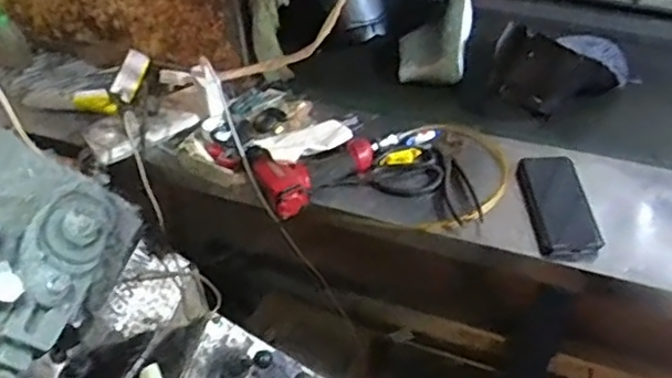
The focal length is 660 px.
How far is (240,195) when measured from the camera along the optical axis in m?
1.024

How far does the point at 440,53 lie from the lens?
3.926ft

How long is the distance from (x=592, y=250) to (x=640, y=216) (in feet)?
0.309

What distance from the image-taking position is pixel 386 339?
5.281 feet

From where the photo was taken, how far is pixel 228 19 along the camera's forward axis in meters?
1.084

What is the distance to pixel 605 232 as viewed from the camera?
919mm

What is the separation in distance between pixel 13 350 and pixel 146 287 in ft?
2.225

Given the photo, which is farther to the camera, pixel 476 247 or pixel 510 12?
pixel 510 12

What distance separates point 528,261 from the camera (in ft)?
3.031

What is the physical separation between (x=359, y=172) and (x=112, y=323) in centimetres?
44.4

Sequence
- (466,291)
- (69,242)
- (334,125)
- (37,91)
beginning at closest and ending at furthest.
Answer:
(69,242) → (334,125) → (37,91) → (466,291)

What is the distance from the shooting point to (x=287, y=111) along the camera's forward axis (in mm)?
1110

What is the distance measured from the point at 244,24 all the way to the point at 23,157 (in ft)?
2.193

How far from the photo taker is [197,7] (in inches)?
42.26

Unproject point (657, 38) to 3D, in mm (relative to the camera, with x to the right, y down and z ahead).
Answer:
(621, -290, 1308)

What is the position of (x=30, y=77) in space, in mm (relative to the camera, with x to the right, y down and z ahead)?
(-570, -206, 1218)

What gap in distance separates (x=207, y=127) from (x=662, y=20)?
89.9 centimetres

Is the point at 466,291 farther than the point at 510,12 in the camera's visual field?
Yes

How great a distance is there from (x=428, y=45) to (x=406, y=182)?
12.23 inches

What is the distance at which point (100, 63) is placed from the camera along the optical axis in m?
1.245

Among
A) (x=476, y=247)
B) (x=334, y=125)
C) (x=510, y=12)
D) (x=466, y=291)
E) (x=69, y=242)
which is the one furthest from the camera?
(x=466, y=291)

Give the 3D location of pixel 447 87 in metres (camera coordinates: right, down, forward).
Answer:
(0.206, -0.187, 1.240)

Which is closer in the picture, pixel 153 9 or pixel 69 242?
pixel 69 242
